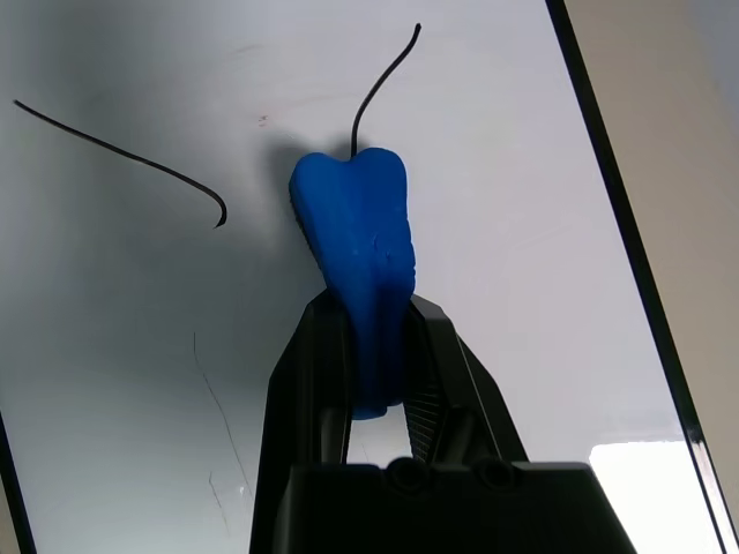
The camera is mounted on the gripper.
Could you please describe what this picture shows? A black gripper holds a blue eraser-like object over a white, whiteboard-like surface with black edges, which has a couple of dark curved lines and some fainter marks on it.
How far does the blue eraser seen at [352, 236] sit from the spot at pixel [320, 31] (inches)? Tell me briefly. About 3.8 in apart.
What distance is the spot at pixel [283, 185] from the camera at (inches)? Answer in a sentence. It's 6.7 in away.
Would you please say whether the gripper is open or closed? Closed around an object.
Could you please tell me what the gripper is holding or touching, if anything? The gripper is holding a blue object that looks like an eraser or sponge.
